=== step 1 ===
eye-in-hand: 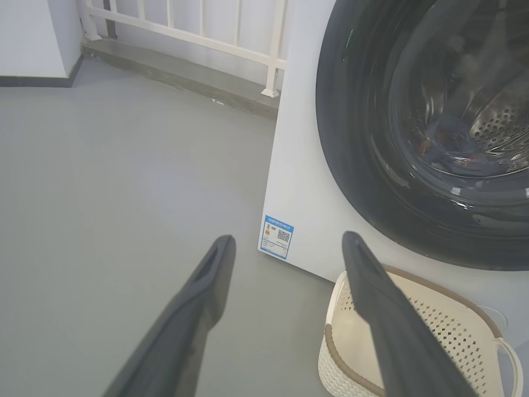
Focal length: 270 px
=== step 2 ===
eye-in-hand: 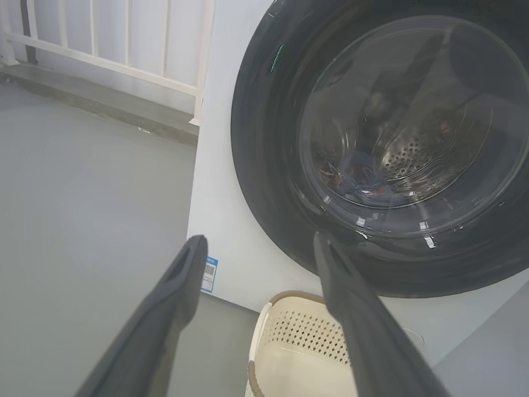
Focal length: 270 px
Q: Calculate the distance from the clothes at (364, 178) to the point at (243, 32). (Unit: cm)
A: approx. 27.4 centimeters
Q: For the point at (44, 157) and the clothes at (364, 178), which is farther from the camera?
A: the point at (44, 157)
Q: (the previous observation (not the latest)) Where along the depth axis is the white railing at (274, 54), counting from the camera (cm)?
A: approx. 100.1 centimeters
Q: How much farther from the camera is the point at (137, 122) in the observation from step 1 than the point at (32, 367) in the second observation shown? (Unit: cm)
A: 62.2 centimeters
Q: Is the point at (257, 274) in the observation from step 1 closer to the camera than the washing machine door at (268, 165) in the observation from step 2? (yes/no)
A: no
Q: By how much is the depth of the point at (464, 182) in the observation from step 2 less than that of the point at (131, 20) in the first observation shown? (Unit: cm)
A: 83.2 centimeters
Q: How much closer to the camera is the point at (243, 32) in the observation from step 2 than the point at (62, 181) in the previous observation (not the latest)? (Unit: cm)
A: 42.5 centimeters
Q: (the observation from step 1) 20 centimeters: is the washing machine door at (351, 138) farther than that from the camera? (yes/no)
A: yes
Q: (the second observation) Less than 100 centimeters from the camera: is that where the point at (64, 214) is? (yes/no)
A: yes
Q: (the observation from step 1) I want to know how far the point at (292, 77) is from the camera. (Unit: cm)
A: approx. 37.3 centimeters
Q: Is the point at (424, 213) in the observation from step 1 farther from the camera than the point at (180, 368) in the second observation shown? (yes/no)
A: no
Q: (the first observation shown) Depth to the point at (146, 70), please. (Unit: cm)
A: approx. 127.3 centimeters
